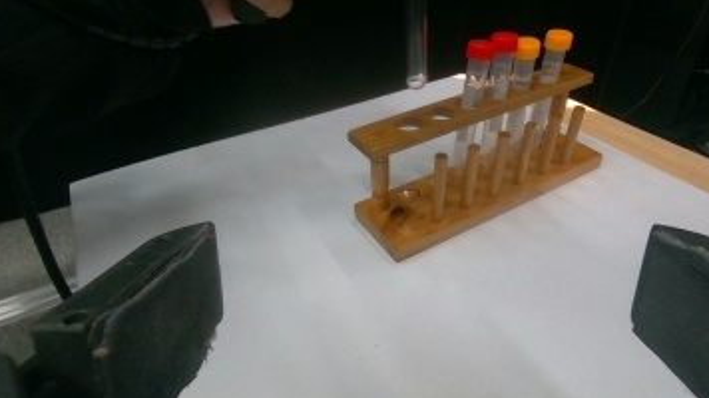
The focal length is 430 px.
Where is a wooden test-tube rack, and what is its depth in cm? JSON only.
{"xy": [413, 213], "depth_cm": 35.4}
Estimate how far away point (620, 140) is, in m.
0.500
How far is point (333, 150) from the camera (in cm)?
46.5
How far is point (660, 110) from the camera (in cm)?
138.9
